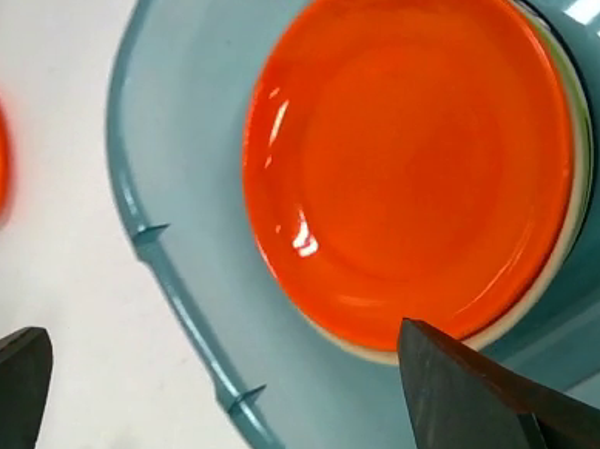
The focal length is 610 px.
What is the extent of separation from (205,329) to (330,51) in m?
0.135

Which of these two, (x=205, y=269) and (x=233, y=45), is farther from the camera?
(x=233, y=45)

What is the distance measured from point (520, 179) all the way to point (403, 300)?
64mm

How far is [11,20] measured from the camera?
548mm

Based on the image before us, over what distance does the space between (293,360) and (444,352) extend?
24.5 centimetres

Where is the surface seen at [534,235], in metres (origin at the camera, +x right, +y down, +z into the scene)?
(0.076, 0.004, 0.207)

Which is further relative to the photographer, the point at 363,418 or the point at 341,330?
the point at 363,418

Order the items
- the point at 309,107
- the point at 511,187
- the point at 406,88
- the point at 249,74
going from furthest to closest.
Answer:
the point at 249,74, the point at 309,107, the point at 406,88, the point at 511,187

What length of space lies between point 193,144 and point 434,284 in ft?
0.701

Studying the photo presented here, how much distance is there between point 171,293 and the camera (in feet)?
0.951

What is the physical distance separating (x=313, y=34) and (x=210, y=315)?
0.440 ft

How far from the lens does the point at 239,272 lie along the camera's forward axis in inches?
14.87

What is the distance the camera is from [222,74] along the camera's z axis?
37.3 cm

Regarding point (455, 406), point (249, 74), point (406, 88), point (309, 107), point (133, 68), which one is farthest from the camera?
point (249, 74)

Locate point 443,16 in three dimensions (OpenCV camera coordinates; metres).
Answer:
(0.050, -0.073, 0.223)

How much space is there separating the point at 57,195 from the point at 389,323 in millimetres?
375

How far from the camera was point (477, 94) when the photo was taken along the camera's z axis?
0.726ft

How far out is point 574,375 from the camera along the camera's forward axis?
254 mm

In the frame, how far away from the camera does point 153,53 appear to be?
0.296 meters

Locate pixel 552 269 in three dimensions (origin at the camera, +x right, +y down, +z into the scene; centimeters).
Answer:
(8.3, 1.5, 20.8)

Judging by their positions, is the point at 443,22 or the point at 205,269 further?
the point at 205,269

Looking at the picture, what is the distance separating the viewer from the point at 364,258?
258 millimetres

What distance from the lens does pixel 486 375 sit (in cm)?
10.5
